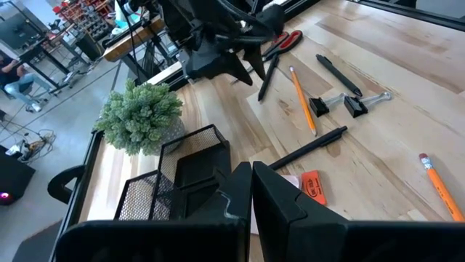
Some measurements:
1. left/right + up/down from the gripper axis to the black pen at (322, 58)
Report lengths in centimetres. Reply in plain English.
Correction is 15.3 cm right and 3.6 cm up.
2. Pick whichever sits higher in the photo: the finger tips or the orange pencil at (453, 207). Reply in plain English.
In the photo, the finger tips appear higher than the orange pencil at (453, 207).
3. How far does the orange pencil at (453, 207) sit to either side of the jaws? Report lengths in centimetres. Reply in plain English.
That's 18.7 cm right.
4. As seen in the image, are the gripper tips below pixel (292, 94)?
Yes.
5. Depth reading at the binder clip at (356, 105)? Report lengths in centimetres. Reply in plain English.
Looks like 32.9 cm.
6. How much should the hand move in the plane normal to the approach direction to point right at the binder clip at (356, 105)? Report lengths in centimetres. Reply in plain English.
You'd move 16.1 cm right and 2.0 cm down.
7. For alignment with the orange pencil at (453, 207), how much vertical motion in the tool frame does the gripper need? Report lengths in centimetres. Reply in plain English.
I'd say 8.0 cm down.
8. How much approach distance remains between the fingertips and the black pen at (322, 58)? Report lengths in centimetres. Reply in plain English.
I'd say 36.2 cm.
